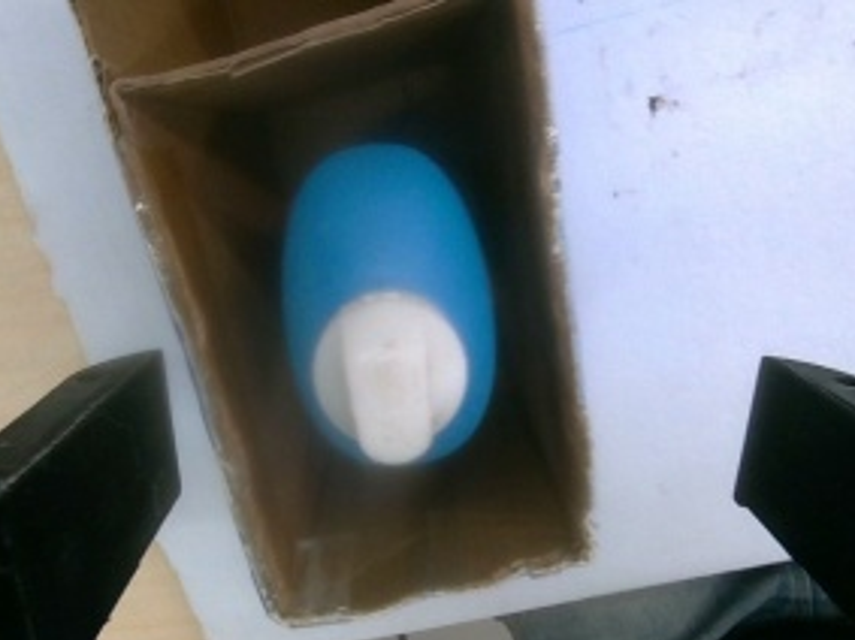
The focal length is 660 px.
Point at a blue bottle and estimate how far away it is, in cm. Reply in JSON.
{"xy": [388, 288], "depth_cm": 14.4}
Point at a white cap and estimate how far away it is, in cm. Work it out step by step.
Location: (391, 369)
Edges: (333, 319), (446, 423)
Size in the image = sqrt((446 - 333)^2 + (423 - 319)^2) = 154 px
Actual size ≈ 3.2 cm
Distance = focal length * actual size / size in the image = 660 * 3.2 / 154 = 13.7 cm
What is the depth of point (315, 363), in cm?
14.1
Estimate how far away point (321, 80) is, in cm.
22.9
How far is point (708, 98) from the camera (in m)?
0.299
